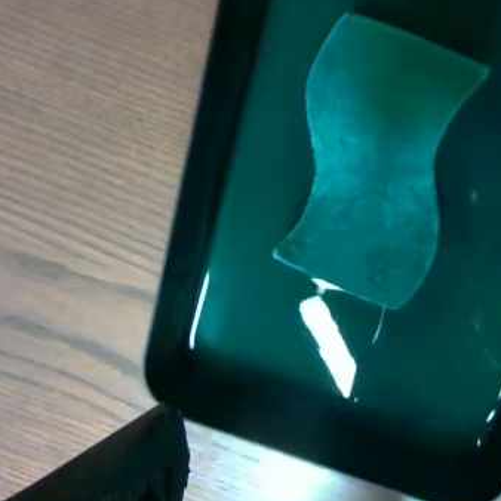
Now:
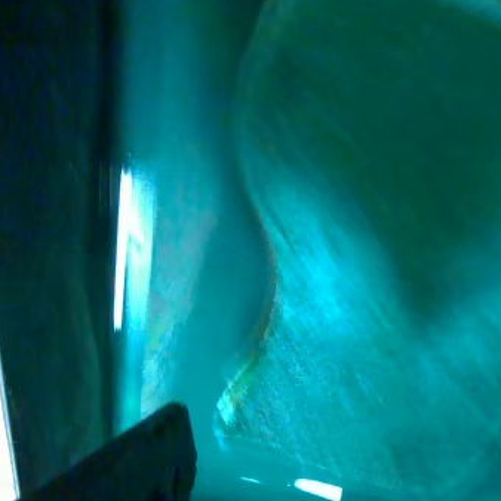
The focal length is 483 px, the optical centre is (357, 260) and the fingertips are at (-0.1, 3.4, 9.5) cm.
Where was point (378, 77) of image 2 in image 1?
[366, 64]
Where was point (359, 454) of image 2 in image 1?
[350, 266]
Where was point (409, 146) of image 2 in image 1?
[378, 94]
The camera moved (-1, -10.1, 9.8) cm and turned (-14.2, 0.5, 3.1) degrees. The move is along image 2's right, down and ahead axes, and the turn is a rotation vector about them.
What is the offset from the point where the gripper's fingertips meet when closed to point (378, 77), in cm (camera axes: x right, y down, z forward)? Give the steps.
In image 1: (366, 64)
Lens distortion: small
Without the rotation = (366, 64) rotated by (14.2, -0.5, -3.1) degrees = (347, -95)
Shift in y = -95 - 77 = -172 px
Pixels from centre = -95 - 260 = -355 px
Depth = (focal length * move down - pixels from centre * move ahead) / shift = (483 * (-10.1) - (-355) * 9.8) / (-172) = (-4878.3 - (-3479)) / (-172) = -1399.3 / (-172) = 8.1 cm
Right of the camera = (x - centre x) * depth / focal length = (378 - 357) * 8.1 / 483 = 0.4 cm
Down from the camera = (y - centre y) * depth / focal length = (77 - 260) * 8.1 / 483 = -3.1 cm
From the fingertips = (right, down, depth) - fingertips = (0.4, -3.1, 8.1) - (-0.1, 3.4, 9.5) = (0.5, -6.5, -1.4) cm
Is that point where the fingertips would close? no
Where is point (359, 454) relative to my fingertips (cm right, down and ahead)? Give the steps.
In image 1: (350, 266)
Lens distortion: small
Without the rotation = (350, 266) rotated by (14.2, -0.5, -3.1) degrees = (343, 145)
Shift in y = 145 - 454 = -309 px
Pixels from centre = 145 - 260 = -115 px
Depth = (focal length * move down - pixels from centre * move ahead) / shift = (483 * (-10.1) - (-115) * 9.8) / (-309) = (-4878.3 - (-1127)) / (-309) = -3751.3 / (-309) = 12.1 cm
Right of the camera = (x - centre x) * depth / focal length = (359 - 357) * 12.1 / 483 = 0.1 cm
Down from the camera = (y - centre y) * depth / focal length = (454 - 260) * 12.1 / 483 = 4.9 cm
From the fingertips = (right, down, depth) - fingertips = (0.1, 4.9, 12.1) - (-0.1, 3.4, 9.5) = (0.2, 1.5, 2.6) cm
Is that point where the fingertips would close? no
